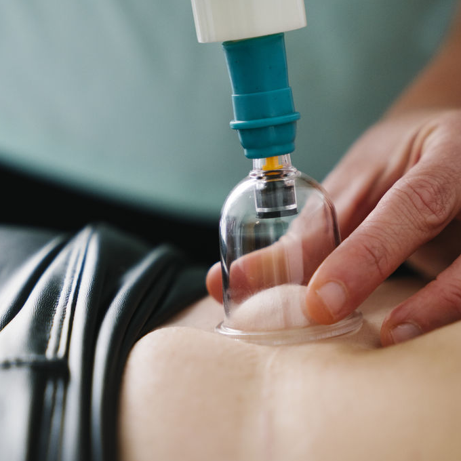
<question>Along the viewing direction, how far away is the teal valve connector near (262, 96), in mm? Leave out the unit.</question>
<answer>389</answer>
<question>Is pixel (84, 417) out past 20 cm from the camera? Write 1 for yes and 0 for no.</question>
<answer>1</answer>
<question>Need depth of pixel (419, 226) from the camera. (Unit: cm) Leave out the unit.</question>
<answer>43.4</answer>
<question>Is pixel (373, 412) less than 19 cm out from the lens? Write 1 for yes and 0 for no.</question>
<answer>0</answer>
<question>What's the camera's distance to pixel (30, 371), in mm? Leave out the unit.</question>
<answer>365</answer>
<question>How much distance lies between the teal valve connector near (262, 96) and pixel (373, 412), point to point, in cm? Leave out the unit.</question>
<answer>11.7</answer>
